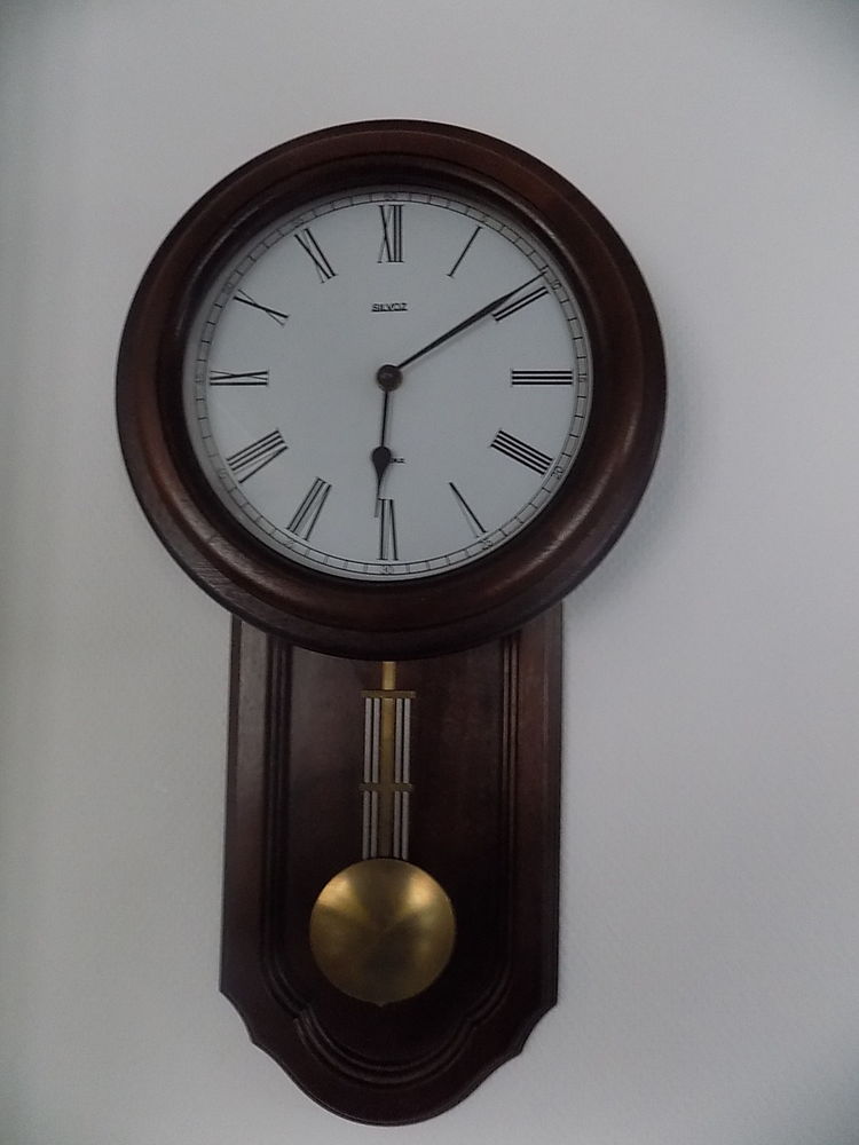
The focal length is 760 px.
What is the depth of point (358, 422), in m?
0.416
